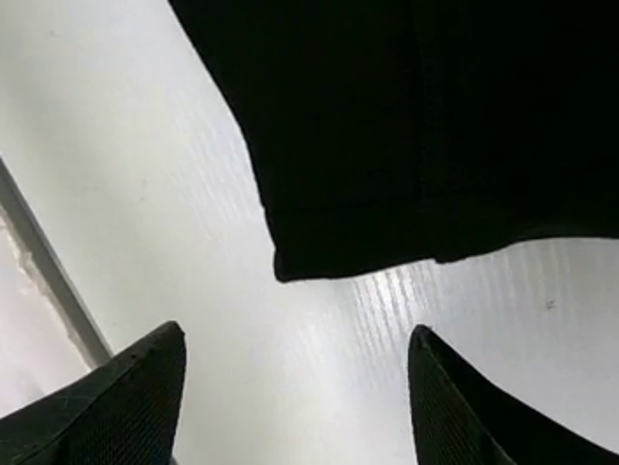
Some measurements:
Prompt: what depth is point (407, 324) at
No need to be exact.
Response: 10 inches

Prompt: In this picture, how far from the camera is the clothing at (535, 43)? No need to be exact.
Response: 7 inches

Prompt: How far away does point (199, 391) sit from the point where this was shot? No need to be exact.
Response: 12 inches

